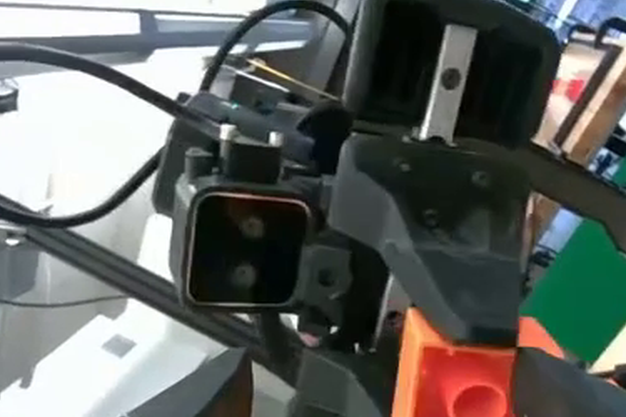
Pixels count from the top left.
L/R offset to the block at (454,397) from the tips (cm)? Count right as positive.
1.3
